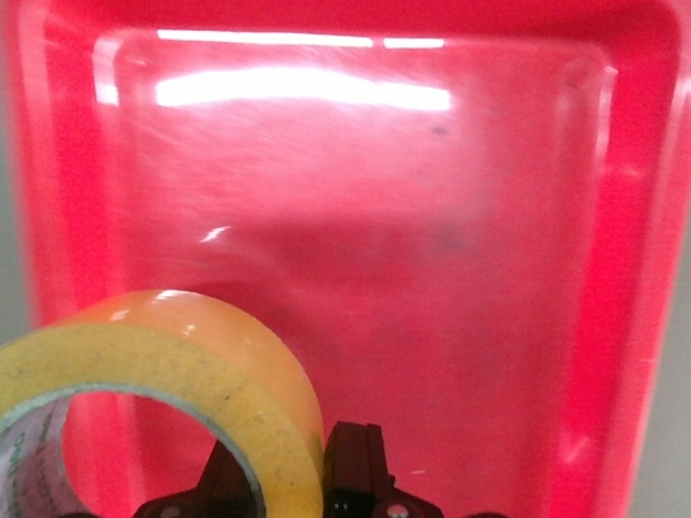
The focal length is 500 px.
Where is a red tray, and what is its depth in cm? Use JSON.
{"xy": [432, 177], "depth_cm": 22.2}
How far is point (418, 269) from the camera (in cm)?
23.3
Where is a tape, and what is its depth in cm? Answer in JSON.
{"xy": [187, 350], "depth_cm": 11.7}
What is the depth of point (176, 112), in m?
0.211
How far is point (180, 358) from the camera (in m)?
0.117
